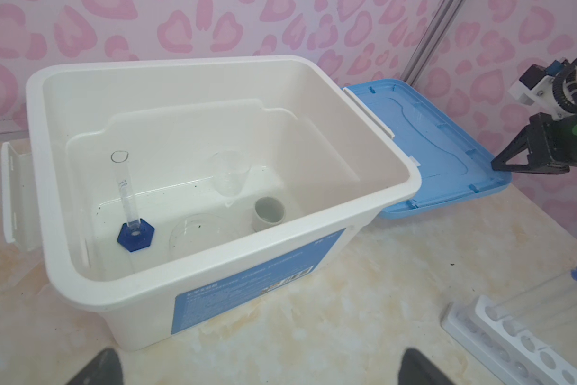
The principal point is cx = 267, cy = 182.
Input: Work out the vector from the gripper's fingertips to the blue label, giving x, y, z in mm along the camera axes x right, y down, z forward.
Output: [-46, 48, 191]
